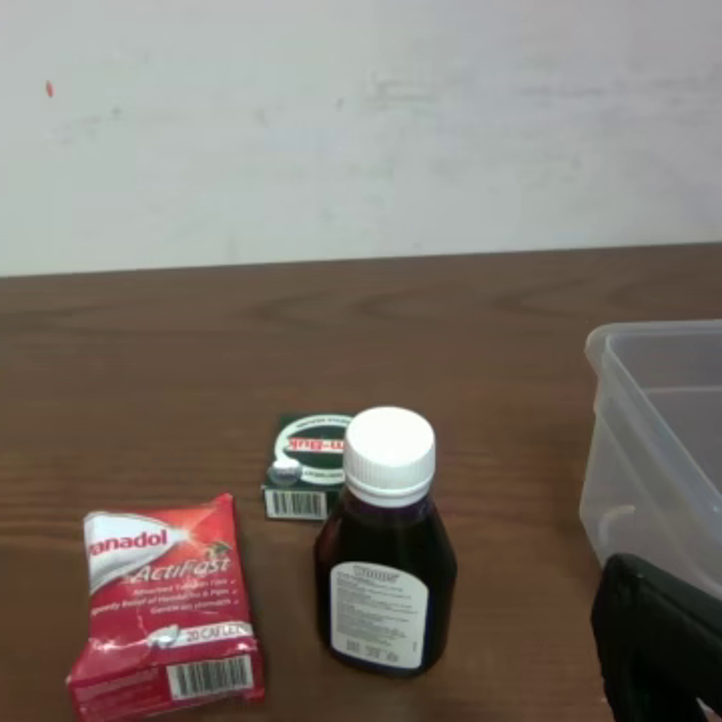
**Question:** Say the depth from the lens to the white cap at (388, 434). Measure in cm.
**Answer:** 21.4 cm

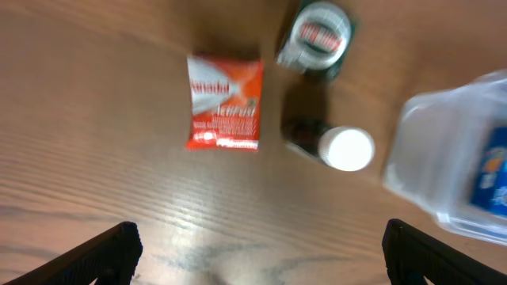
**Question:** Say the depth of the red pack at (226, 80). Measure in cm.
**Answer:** 23.1 cm

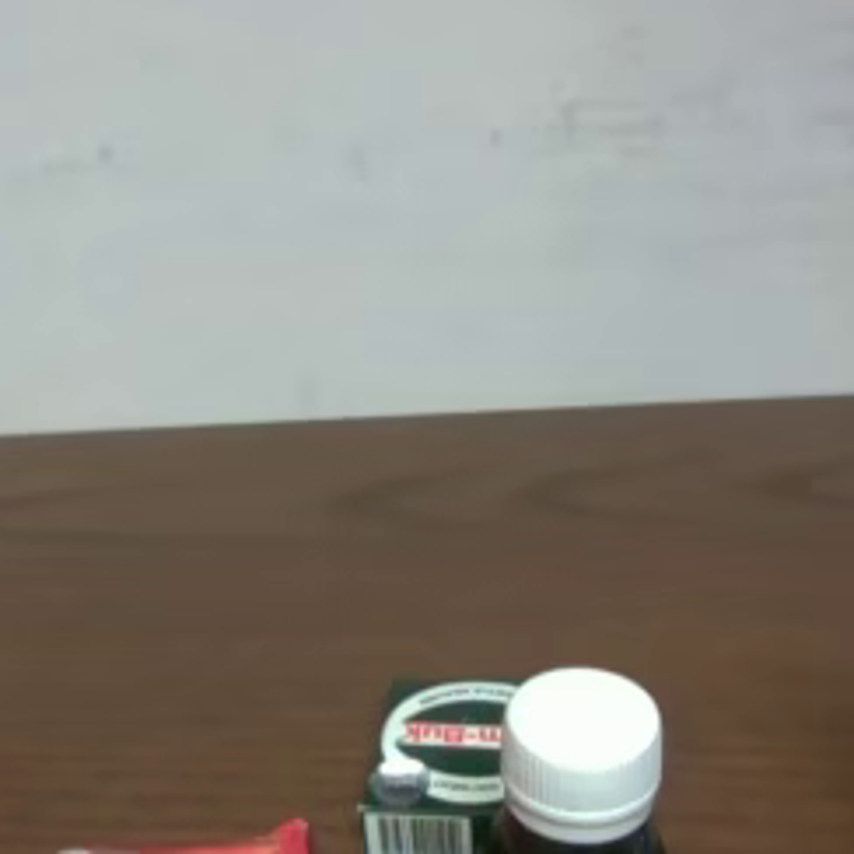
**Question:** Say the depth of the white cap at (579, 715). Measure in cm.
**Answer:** 21.5 cm

